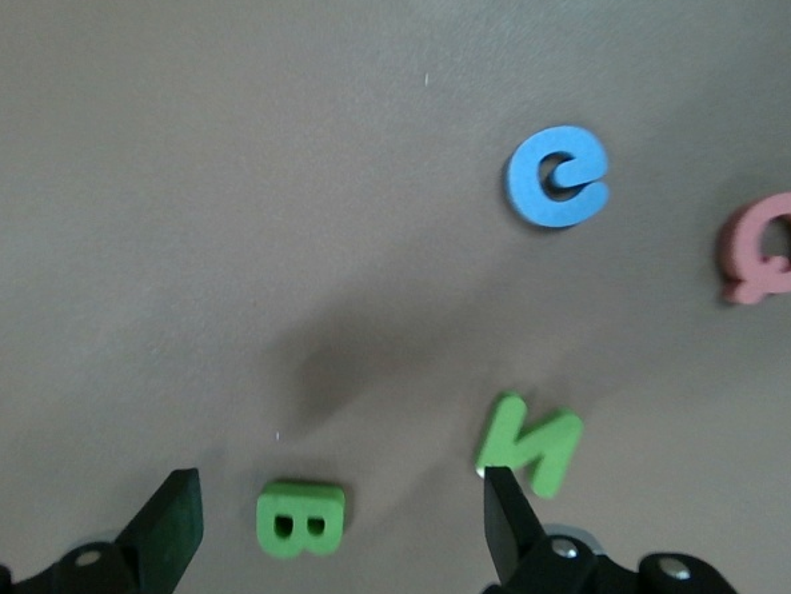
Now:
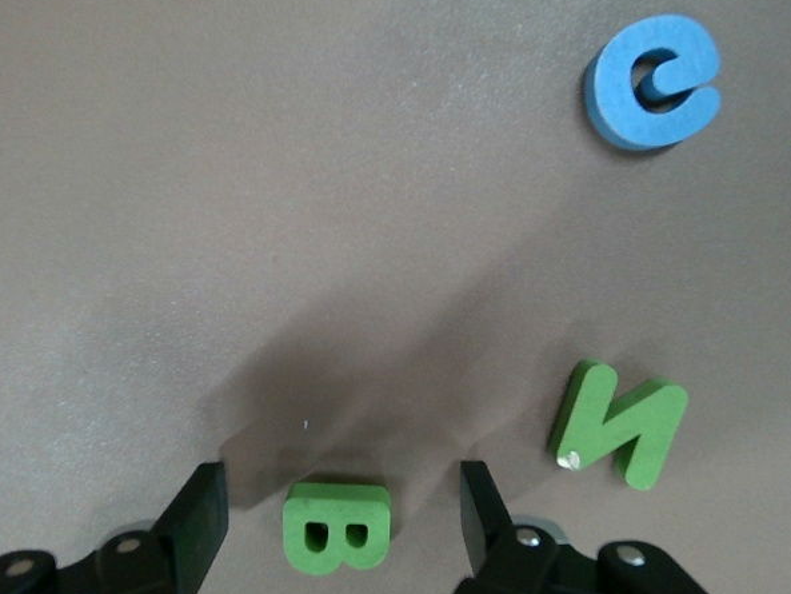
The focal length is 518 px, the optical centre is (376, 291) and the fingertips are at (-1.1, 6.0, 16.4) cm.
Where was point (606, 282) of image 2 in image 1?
[521, 330]
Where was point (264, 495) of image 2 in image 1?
[242, 492]
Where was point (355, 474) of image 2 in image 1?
[316, 476]
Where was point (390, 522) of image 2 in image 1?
[343, 516]
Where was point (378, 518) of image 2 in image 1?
[333, 513]
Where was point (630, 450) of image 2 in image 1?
[536, 466]
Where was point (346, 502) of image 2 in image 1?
[308, 499]
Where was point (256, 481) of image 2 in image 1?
[235, 480]
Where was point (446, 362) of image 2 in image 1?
[392, 390]
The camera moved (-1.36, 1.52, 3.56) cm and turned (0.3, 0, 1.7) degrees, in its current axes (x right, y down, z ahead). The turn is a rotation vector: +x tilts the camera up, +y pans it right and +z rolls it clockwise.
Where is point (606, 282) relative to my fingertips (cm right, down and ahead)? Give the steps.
Same point in image 1: (521, 330)
Lens distortion: small
Without the rotation = (521, 330) rotated by (-0.3, 0, -1.7) degrees = (522, 328)
Disparity in x = 522 − 606 = -84 px
Pixels from centre = 522 − 376 = 146 px
Depth = (focal length × move right − pixels from centre × move ahead) ÷ disparity = (518 × (-1.36) − 146 × 3.56) ÷ (-84) = (-704.48 − 519.76) ÷ (-84) = -1224.24 ÷ (-84) = 14.6 cm
Right of the camera = (x − centre x) × depth ÷ focal length = (606 − 376) × 14.6 ÷ 518 = 6.5 cm
Down from the camera = (y − centre y) × depth ÷ focal length = (282 − 291) × 14.6 ÷ 518 = -0.3 cm
From the fingertips = (right, down, depth) − fingertips = (6.5, -0.3, 14.6) − (-1.1, 6.0, 16.4) = (7.6, -6.3, -1.8) cm
Between the fingers? no
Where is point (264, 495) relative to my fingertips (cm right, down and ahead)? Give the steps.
Same point in image 1: (242, 492)
Lens distortion: small
Without the rotation = (242, 492) rotated by (-0.3, 0, -1.7) degrees = (248, 499)
Disparity in x = 248 − 264 = -16 px
Pixels from centre = 248 − 376 = -128 px
Depth = (focal length × move right − pixels from centre × move ahead) ÷ disparity = (518 × (-1.36) − (-128) × 3.56) ÷ (-16) = (-704.48 − (-455.68)) ÷ (-16) = -248.8 ÷ (-16) = 15.6 cm
Right of the camera = (x − centre x) × depth ÷ focal length = (264 − 376) × 15.6 ÷ 518 = -3.4 cm
Down from the camera = (y − centre y) × depth ÷ focal length = (495 − 291) × 15.6 ÷ 518 = 6.1 cm
From the fingertips = (right, down, depth) − fingertips = (-3.4, 6.1, 15.6) − (-1.1, 6.0, 16.4) = (-2.3, 0.1, -0.8) cm
Between the fingers? maybe
